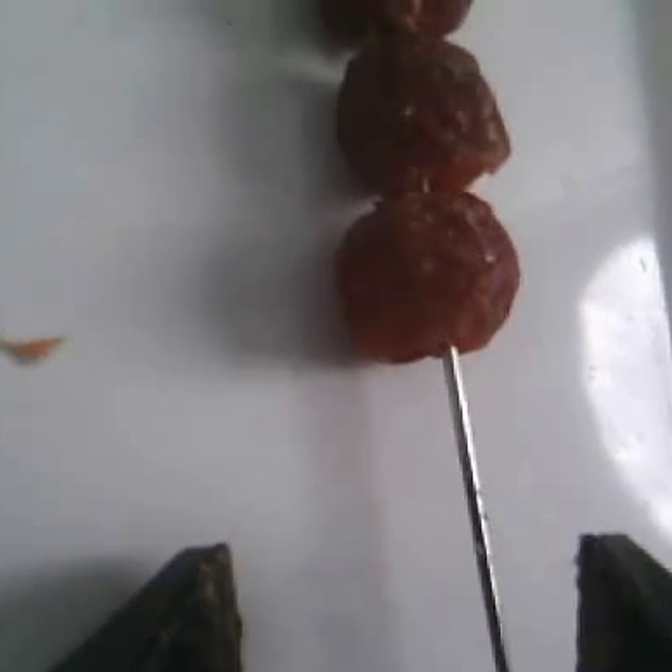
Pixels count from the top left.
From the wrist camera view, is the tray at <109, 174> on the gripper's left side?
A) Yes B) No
A
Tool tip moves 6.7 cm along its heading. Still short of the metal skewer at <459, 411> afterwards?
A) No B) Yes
A
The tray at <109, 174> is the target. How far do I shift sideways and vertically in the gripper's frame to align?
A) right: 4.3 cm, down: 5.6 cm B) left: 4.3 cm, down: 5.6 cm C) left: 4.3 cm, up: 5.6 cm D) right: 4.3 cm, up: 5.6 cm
C
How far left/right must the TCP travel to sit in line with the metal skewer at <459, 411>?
right: 1.0 cm
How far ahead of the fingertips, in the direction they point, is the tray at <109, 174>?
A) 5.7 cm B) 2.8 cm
B
